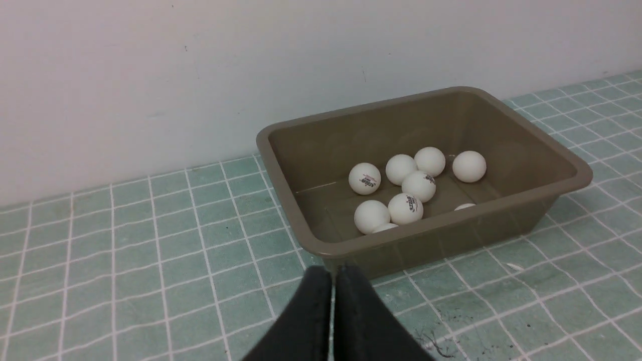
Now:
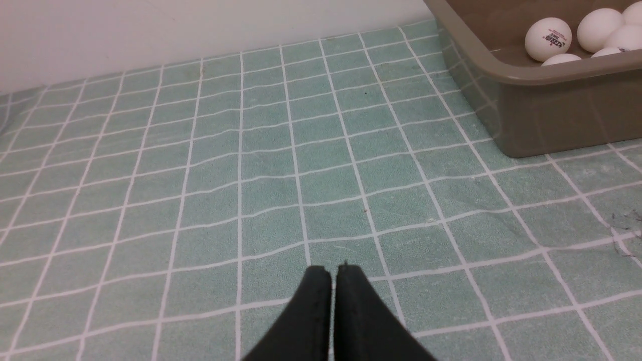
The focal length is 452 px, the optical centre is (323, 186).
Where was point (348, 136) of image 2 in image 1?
[211, 274]
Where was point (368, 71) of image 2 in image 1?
[229, 204]
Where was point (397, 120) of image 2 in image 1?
[253, 255]
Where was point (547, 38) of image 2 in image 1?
[363, 181]
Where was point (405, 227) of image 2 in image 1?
out of view
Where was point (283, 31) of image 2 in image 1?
[151, 164]
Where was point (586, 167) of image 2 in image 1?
[388, 293]
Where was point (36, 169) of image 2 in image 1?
out of view
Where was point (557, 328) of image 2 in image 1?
out of view
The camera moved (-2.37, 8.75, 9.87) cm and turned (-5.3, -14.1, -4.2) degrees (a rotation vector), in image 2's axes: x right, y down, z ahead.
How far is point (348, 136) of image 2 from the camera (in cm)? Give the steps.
Same point in image 1: (211, 274)
Lens distortion: small
With the camera's turn undone = (211, 274) rotated by (5.3, 14.1, 4.2) degrees = (321, 225)
Parallax in y = 225 - 136 = 89 px
Pixels from centre = 225 - 186 = 39 px
Depth = (focal length * move down - pixels from centre * move ahead) / parallax = (452 * 8.75 - 39 * 9.87) / 89 = (3955 - 384.93) / 89 = 3570.07 / 89 = 40.1 cm
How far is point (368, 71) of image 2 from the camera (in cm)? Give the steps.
Same point in image 1: (229, 204)
Lens distortion: small
With the camera's turn undone = (229, 204) rotated by (5.3, 14.1, 4.2) degrees = (342, 159)
Parallax in y = 159 - 71 = 88 px
Pixels from centre = 159 - 186 = -27 px
Depth = (focal length * move down - pixels from centre * move ahead) / parallax = (452 * 8.75 - (-27) * 9.87) / 88 = (3955 - (-266.49)) / 88 = 4221.49 / 88 = 48.0 cm
